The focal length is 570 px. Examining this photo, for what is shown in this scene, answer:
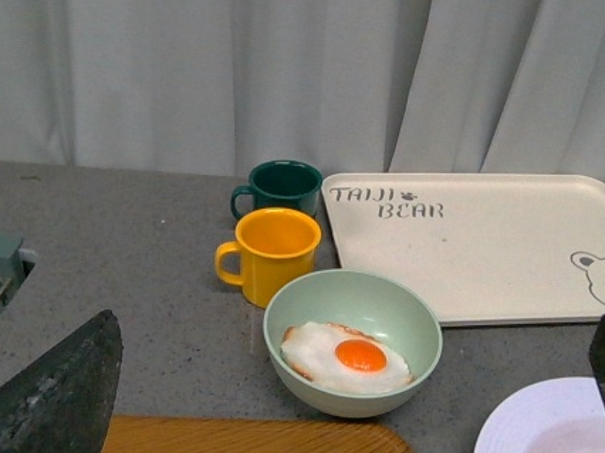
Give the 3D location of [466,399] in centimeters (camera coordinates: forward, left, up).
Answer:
(45.0, -13.0, -13.8)

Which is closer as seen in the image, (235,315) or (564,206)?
(235,315)

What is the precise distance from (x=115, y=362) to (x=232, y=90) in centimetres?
59.8

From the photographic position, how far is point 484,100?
2.232ft

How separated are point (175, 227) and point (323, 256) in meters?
0.17

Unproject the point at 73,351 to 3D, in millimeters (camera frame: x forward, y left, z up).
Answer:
(84, 34, -19)

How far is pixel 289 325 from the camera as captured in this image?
0.46 metres

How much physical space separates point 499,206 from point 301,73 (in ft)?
0.94

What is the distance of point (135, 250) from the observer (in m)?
0.59

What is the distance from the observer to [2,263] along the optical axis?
1.860ft

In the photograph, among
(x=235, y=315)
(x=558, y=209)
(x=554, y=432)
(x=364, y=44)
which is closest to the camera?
(x=554, y=432)

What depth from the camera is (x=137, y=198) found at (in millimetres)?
680

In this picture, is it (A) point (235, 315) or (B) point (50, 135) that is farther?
(B) point (50, 135)

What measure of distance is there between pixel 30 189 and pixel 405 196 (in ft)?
1.50

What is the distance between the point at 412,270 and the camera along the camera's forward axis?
0.58m

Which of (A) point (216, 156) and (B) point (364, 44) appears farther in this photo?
(A) point (216, 156)

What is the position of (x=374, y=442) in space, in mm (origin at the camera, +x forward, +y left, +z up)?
(393, -50, -150)

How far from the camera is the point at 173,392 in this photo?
0.43m

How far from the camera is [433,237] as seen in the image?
627mm

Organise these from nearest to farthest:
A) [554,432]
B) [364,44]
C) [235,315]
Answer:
[554,432] → [235,315] → [364,44]

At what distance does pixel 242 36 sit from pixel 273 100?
0.267 feet

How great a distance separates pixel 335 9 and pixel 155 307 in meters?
0.36

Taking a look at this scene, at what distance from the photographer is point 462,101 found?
66.6 centimetres
